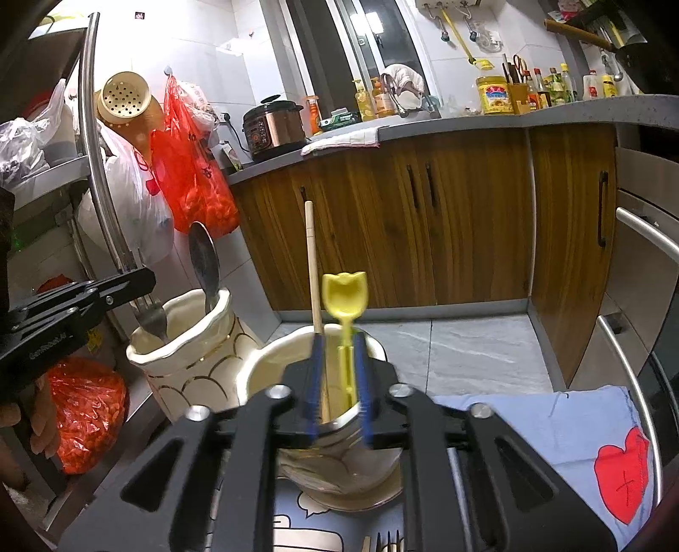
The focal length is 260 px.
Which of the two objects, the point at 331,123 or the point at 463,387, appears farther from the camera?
the point at 331,123

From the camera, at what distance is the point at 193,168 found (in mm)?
731

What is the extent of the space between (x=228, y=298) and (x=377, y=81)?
5.099 feet

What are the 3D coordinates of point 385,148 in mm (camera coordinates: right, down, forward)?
(162, -430, 781)

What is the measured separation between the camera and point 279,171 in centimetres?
93.3

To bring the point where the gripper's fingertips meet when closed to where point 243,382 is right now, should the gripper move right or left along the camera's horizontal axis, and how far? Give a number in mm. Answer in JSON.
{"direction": "left", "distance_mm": 51}

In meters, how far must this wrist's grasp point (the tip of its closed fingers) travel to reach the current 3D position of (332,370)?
0.026

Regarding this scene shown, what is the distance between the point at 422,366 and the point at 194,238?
0.895m

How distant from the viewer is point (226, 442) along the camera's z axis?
0.064 m

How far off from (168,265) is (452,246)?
101.0 cm

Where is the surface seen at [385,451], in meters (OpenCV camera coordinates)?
(0.026, 0.089, 0.112)

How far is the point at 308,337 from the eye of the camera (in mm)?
155

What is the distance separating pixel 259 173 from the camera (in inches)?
37.21

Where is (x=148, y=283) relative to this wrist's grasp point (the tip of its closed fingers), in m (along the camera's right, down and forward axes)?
(-0.128, -0.033, 0.015)

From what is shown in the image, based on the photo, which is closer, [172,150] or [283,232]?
[172,150]

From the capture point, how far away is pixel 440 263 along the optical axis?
0.917 metres

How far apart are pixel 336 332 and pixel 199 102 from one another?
1036 mm

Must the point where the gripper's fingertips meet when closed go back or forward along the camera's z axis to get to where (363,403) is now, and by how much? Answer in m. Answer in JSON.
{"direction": "back", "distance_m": 0.053}

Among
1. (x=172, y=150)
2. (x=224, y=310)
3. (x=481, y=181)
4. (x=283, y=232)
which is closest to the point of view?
(x=224, y=310)

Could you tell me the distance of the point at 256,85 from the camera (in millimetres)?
1146

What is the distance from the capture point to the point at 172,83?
2.167 feet

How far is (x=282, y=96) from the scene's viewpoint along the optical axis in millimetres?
1130

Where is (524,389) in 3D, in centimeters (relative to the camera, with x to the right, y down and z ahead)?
(60.6, 35.6, 62.1)

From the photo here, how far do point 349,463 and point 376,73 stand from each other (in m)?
1.701

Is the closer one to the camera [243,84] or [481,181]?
[481,181]

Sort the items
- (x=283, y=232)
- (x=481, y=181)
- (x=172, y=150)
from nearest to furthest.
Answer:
(x=172, y=150)
(x=481, y=181)
(x=283, y=232)

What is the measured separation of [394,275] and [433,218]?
274 mm
